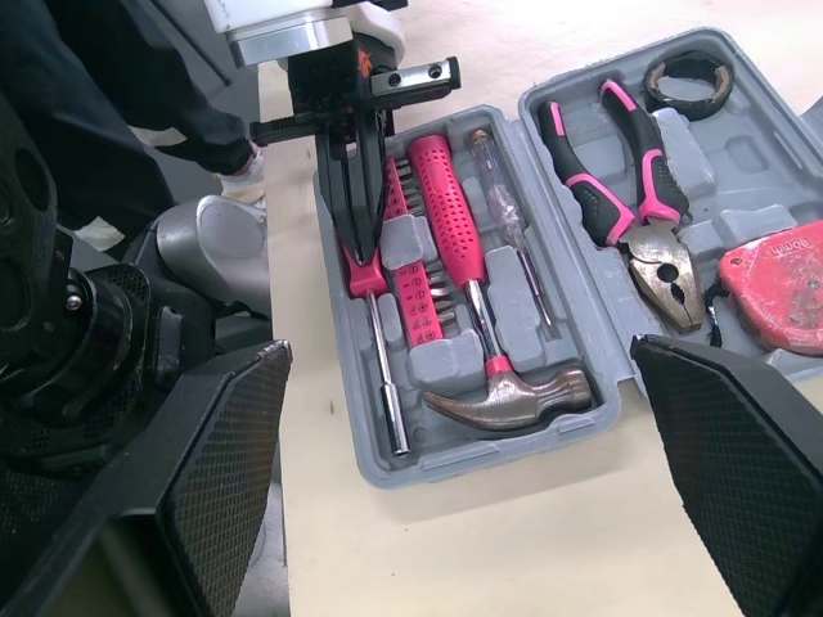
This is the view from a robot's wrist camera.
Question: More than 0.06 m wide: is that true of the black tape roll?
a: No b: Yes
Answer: a

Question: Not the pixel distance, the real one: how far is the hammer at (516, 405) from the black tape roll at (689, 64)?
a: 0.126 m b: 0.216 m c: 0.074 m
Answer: b

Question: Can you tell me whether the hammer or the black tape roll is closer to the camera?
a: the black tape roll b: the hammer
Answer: b

